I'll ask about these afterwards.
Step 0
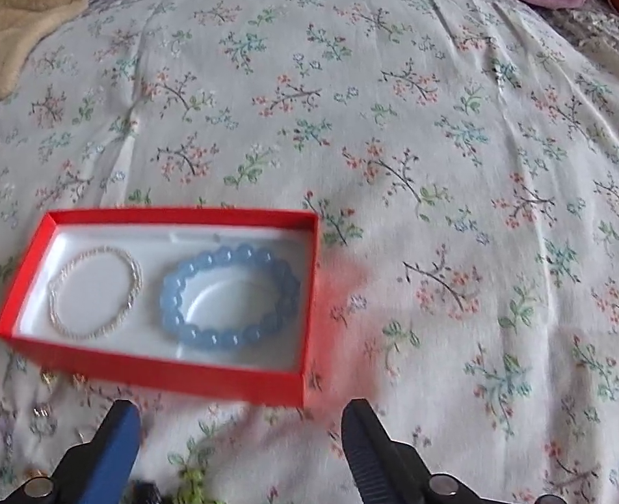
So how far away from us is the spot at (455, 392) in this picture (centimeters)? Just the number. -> 21
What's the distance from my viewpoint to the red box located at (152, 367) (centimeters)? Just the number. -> 18
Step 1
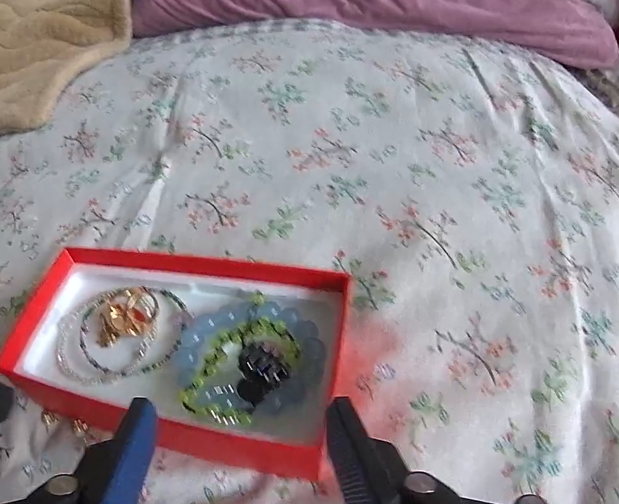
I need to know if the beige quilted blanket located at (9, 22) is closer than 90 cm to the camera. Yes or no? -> yes
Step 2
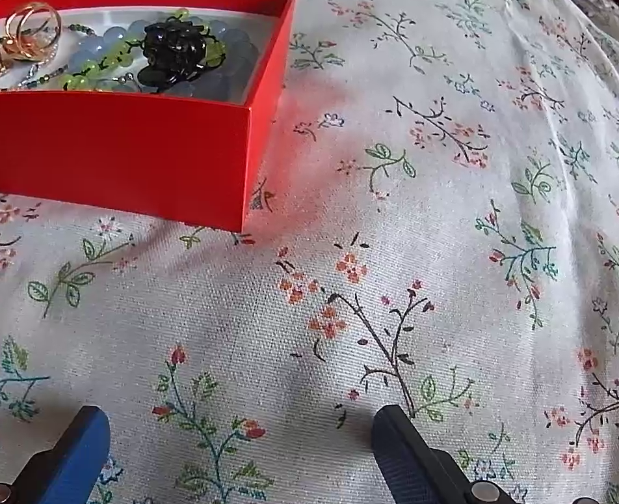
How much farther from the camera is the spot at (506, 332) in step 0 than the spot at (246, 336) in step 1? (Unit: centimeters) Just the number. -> 4
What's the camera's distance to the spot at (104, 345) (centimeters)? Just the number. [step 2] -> 12
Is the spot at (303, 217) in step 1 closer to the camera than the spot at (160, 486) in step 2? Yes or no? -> no
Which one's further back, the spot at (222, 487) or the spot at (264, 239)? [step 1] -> spot at (264, 239)
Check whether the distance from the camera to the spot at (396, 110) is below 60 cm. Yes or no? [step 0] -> yes
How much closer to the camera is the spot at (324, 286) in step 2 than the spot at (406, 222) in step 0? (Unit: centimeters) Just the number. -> 14
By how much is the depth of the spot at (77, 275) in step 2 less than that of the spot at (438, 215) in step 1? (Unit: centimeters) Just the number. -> 16
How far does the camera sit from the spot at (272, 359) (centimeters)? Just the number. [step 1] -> 17
